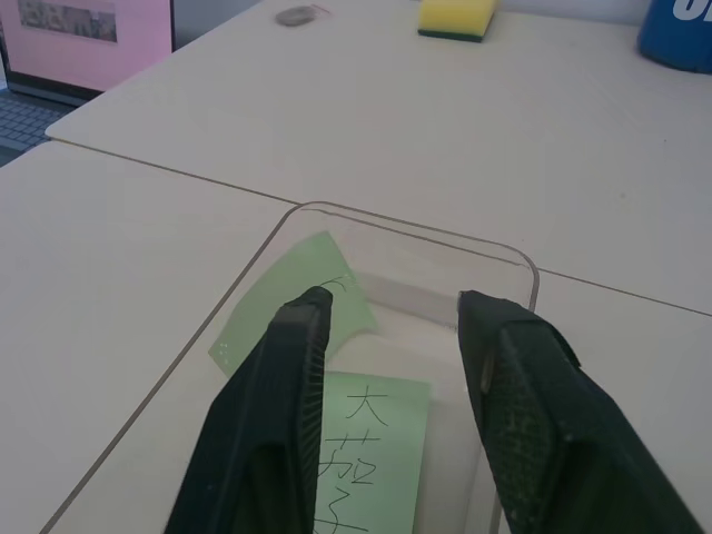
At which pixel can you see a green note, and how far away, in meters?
[373, 444], 0.178 meters

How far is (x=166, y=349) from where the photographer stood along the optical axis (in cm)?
20.8

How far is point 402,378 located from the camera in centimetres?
19.9

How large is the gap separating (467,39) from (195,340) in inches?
17.77

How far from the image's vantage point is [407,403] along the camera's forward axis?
0.625 feet

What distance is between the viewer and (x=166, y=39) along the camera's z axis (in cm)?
65.7

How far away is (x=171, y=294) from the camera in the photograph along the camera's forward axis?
23.3 centimetres

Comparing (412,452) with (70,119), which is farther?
(70,119)

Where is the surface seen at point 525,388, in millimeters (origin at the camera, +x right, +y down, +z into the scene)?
(25, 17, 63)

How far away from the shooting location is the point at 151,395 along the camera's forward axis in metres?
0.193

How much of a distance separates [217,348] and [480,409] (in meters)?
0.154

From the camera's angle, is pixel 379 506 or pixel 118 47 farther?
pixel 118 47

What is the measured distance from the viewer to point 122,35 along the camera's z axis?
693 mm

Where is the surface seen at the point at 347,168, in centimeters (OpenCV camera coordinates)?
(-0.7, -7.3, 31.8)

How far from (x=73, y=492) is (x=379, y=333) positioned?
0.142m

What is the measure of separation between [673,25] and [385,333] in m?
0.420

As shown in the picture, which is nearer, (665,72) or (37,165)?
(37,165)

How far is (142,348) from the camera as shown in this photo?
21.0cm
